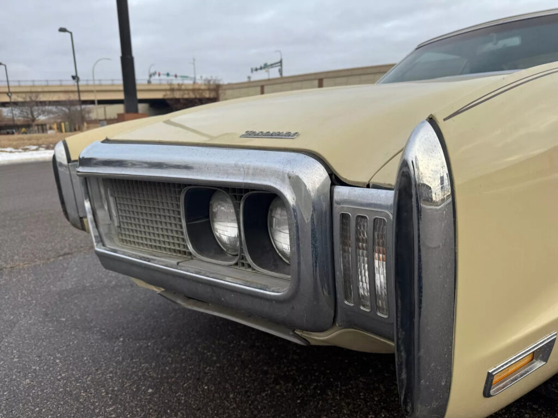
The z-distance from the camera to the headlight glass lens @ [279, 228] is 55in.
